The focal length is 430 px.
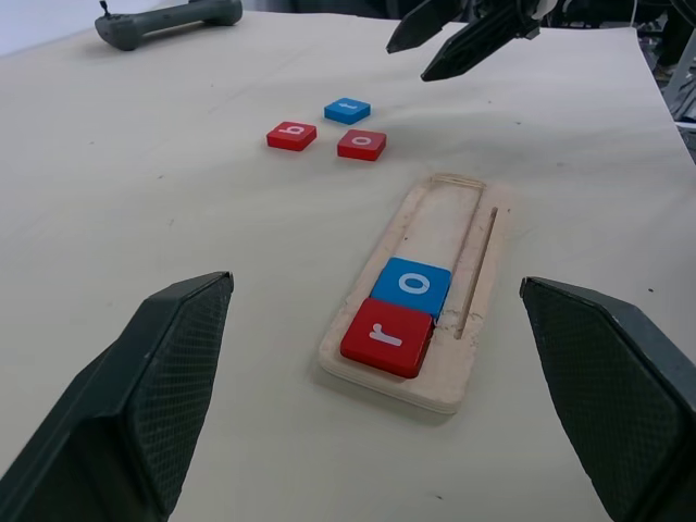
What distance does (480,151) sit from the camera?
32.1cm

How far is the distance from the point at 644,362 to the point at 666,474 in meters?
0.02

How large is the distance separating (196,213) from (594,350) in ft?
0.77

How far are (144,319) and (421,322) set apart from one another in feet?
0.41

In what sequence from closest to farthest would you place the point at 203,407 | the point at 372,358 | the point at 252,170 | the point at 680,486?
1. the point at 680,486
2. the point at 203,407
3. the point at 372,358
4. the point at 252,170

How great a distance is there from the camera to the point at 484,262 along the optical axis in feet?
0.71

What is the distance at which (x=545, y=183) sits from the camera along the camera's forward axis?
0.930 feet

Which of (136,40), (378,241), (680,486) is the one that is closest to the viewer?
(680,486)

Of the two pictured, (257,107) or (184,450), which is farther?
(257,107)

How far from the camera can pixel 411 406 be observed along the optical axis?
0.16 metres

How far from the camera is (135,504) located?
0.06m

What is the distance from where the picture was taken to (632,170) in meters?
0.30

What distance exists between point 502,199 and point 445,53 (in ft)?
0.47

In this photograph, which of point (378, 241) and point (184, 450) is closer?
point (184, 450)

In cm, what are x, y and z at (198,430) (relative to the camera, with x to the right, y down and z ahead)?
(-2.8, 3.1, 8.0)

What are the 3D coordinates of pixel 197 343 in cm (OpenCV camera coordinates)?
(-2.7, 1.4, 7.8)

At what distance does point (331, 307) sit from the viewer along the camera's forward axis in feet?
0.65

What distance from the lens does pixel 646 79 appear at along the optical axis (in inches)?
17.75

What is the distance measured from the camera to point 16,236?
247 millimetres

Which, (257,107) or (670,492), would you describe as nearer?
(670,492)

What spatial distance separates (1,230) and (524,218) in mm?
311

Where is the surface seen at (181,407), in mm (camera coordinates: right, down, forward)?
(-28, 24, 71)
